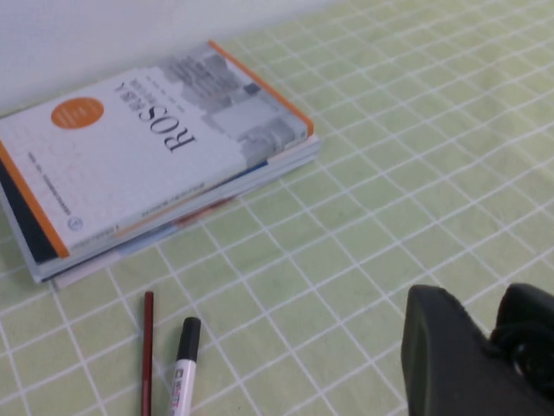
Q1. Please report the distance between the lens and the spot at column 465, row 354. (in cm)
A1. 8.2

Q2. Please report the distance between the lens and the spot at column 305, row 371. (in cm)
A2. 40.5

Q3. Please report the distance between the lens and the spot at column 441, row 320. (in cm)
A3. 9.4

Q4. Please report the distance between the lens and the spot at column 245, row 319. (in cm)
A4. 43.4

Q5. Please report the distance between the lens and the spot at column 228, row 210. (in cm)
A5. 51.3

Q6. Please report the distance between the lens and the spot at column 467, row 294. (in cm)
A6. 44.7

